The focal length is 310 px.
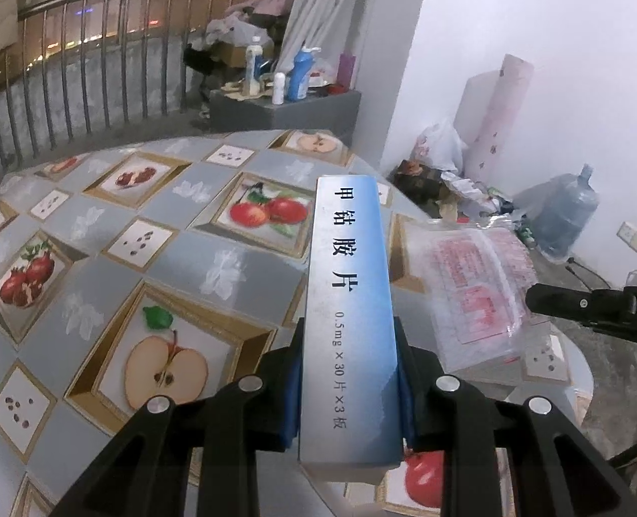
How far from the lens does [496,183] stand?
147.6 centimetres

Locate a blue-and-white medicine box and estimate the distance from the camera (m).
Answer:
(351, 313), 0.103 m

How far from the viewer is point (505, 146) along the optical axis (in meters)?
1.35

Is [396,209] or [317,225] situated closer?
[317,225]

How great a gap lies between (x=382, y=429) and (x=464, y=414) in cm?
2.5

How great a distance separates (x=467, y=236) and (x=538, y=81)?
154.6cm

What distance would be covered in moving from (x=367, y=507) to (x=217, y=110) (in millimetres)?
1188

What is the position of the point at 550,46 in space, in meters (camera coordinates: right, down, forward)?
(1.109, -1.052, 0.912)

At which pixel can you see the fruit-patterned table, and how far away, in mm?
(113, 253), 264 mm

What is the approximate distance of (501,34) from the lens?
108.4 centimetres

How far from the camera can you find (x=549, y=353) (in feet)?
0.75

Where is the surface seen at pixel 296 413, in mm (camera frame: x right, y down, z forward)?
(-7, 44, 80)

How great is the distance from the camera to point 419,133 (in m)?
1.43

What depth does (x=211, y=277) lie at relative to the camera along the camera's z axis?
0.865 ft

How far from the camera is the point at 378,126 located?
4.364ft

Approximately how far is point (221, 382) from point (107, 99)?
7.490ft

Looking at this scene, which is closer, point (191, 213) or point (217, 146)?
point (191, 213)

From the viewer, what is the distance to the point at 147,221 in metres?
0.31

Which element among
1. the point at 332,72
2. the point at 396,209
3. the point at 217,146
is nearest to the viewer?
the point at 396,209
